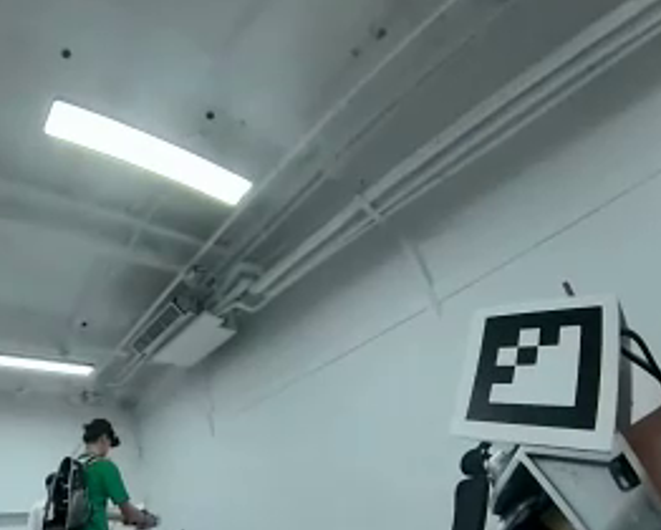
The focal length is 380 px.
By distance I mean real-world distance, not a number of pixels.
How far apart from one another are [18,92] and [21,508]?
3.985m

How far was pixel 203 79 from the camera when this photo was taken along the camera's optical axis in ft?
8.665

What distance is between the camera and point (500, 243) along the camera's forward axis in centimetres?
272.6

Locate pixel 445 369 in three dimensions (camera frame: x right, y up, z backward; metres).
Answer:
(0.783, -0.649, -2.606)

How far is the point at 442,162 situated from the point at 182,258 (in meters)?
2.162

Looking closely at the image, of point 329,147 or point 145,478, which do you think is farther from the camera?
point 145,478

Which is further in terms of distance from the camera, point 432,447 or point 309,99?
point 309,99

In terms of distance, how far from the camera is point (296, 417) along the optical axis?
3.059 metres

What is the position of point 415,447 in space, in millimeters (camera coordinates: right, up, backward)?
(631, -1166, -2477)

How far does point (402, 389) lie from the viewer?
2.699 metres

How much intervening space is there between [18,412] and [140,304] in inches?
79.86

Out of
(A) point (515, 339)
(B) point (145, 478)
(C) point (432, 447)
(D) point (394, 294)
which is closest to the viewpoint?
(A) point (515, 339)

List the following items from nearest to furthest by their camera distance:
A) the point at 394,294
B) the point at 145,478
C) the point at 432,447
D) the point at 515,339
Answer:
1. the point at 515,339
2. the point at 432,447
3. the point at 394,294
4. the point at 145,478

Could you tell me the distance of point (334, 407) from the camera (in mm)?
2912

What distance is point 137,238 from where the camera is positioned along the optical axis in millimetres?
2915

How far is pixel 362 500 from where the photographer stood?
2491mm

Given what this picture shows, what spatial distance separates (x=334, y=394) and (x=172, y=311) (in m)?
1.598

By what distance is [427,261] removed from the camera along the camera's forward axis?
2.968m

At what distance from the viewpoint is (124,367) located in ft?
12.744

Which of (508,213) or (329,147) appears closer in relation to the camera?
(508,213)

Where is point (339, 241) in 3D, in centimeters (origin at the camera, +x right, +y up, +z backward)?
(6.6, 18.0, -311.3)

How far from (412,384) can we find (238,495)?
1908 millimetres

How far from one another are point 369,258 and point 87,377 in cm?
341.7
